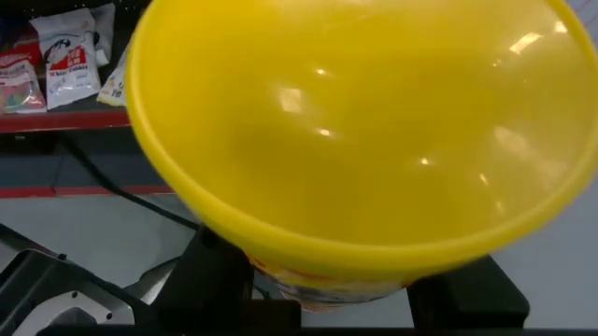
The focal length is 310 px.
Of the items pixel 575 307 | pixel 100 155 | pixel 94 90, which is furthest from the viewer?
pixel 100 155

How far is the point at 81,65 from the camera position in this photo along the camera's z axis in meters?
0.69

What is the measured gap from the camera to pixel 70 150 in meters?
1.13

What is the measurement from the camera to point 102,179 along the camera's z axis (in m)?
1.08

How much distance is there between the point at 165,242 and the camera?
1.02m

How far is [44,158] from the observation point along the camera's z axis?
1.14 meters

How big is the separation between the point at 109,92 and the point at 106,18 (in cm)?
22.3

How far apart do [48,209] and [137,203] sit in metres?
0.36

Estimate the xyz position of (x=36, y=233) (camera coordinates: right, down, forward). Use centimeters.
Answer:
(-94.8, 23.5, 111.7)

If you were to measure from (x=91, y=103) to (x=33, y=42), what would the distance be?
0.22 meters

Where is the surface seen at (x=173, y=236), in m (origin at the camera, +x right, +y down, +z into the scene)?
(-0.414, 0.225, 1.024)

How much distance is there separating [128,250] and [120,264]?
51mm

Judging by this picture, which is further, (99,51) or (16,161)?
(16,161)

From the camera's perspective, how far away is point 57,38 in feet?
2.31

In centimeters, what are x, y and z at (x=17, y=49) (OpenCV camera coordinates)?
(-65.8, -28.3, 72.3)

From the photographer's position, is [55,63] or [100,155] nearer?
[55,63]

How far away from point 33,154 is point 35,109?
0.60m

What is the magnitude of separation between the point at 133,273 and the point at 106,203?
27.4 cm

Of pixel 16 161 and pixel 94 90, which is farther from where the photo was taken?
pixel 16 161

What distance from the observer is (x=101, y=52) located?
0.70 meters

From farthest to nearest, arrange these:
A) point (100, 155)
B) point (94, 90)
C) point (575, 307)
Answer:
point (100, 155) > point (575, 307) > point (94, 90)

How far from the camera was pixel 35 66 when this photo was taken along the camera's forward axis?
70.5 centimetres

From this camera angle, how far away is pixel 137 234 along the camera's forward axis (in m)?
1.05
